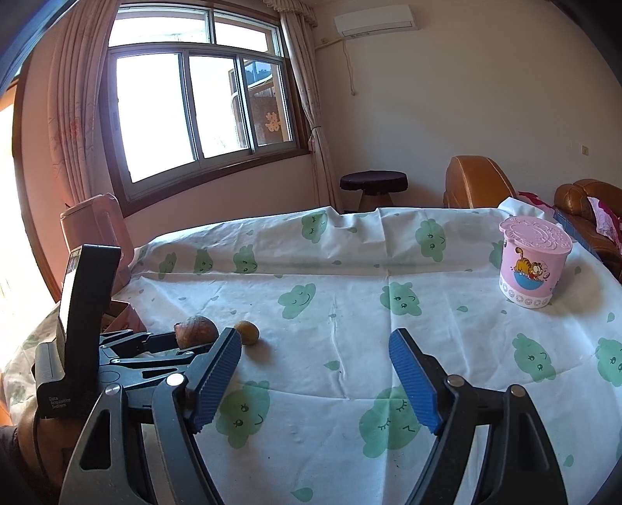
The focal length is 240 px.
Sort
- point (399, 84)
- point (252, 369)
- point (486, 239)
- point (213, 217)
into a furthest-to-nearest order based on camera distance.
point (399, 84), point (213, 217), point (486, 239), point (252, 369)

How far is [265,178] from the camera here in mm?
1773

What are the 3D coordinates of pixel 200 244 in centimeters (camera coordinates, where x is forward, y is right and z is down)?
(40.9, -21.1, -4.3)

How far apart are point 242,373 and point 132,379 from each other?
0.118m

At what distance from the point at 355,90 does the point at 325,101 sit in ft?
1.136

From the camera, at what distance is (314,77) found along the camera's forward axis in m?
1.781

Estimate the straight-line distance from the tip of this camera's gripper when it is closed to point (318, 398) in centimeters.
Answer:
8.0

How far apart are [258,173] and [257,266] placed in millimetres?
1548

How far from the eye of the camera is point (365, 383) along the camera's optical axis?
17.5 centimetres

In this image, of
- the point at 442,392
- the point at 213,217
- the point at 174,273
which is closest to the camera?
the point at 442,392

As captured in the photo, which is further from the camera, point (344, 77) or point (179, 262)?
point (344, 77)

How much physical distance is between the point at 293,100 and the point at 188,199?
1477 millimetres

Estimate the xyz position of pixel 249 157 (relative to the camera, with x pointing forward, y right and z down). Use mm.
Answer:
(1671, -499, -862)

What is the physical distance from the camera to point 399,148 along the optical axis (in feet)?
6.680

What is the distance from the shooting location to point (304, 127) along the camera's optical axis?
2055 millimetres

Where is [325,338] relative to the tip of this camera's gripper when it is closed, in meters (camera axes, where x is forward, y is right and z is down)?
(0.100, 0.011, 0.034)

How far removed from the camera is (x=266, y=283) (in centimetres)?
34.0

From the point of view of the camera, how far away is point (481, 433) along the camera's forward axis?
0.355ft

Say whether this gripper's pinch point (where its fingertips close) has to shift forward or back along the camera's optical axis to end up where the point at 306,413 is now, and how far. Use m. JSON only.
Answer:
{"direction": "forward", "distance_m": 0.031}

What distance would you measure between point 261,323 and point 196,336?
0.274ft

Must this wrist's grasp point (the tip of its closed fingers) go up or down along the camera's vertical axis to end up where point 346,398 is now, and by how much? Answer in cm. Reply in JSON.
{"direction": "down", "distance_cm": 6.7}

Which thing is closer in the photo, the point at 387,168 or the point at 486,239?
the point at 486,239

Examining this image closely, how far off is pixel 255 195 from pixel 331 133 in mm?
1201

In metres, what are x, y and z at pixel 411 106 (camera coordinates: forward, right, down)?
(1.749, 0.937, -1.540)

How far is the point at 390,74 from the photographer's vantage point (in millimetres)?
1653

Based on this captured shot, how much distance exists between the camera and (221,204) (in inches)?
57.99

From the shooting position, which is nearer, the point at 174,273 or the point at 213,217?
the point at 174,273
